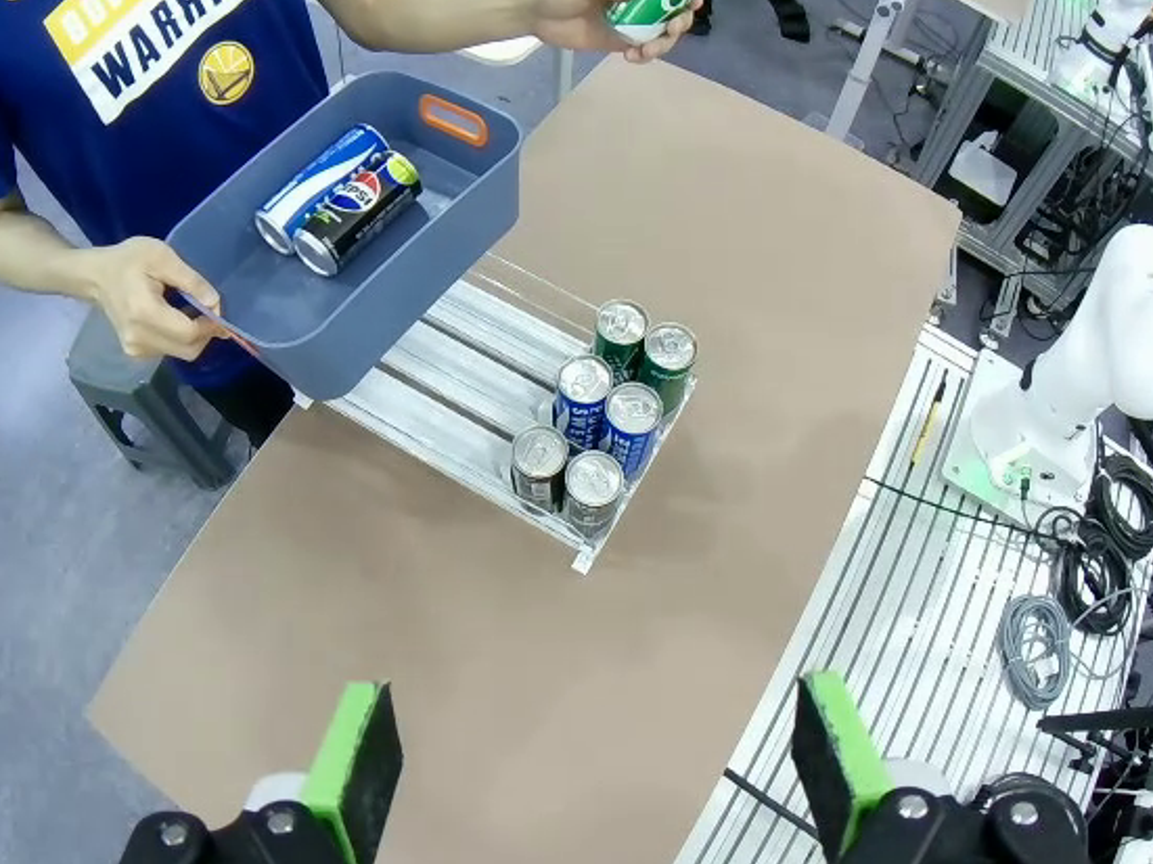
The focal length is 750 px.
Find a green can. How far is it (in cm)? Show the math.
Location: (670, 346)
Edge pixels: (641, 361), (690, 374)
Apparent size = √((690 − 641)² + (374 − 361)²) = 51 px
Physical size ≈ 4.7 cm
Distance = focal length × physical size / apparent size = 750 × 4.7 / 51 = 69.1 cm
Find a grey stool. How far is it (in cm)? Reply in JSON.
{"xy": [122, 385], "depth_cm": 130.0}
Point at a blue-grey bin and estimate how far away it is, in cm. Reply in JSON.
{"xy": [323, 329], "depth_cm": 50.2}
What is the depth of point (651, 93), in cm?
103.7
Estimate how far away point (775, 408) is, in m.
0.846
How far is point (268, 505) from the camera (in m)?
0.758
